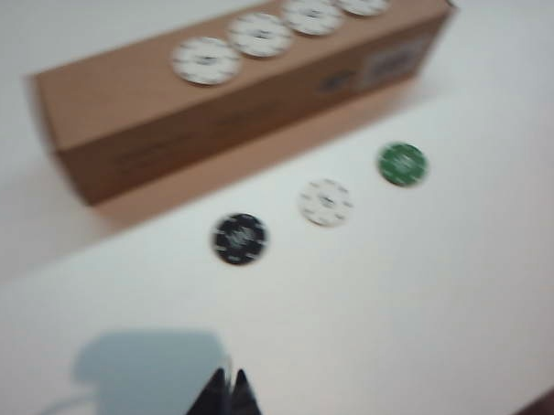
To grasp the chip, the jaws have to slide right.
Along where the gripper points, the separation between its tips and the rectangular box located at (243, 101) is 8 in.
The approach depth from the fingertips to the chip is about 10 in.
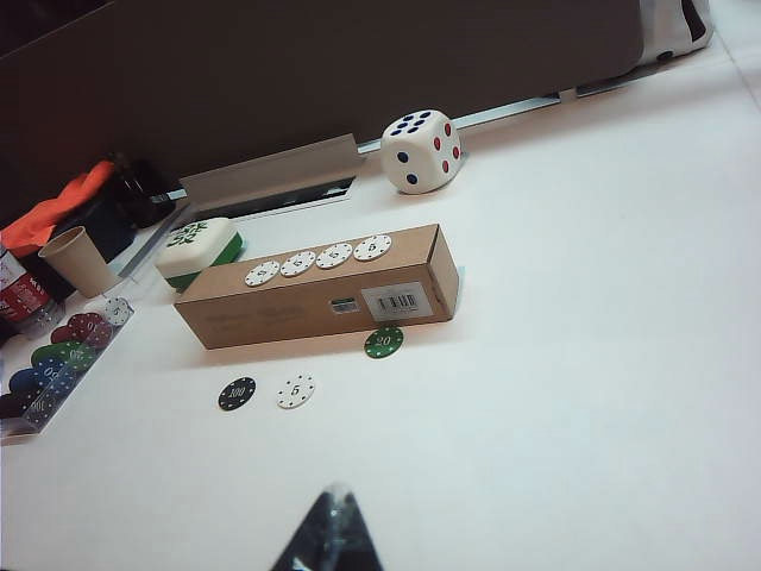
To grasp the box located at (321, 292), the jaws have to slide left.
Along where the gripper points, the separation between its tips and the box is 15 in.
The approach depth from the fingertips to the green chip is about 13 in.
